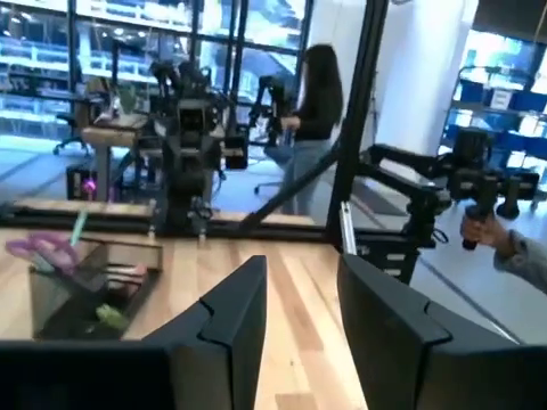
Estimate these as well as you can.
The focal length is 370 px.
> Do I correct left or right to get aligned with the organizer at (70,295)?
left
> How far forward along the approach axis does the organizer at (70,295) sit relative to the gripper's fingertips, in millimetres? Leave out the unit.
281
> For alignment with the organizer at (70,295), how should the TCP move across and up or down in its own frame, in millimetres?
left: 253, down: 193
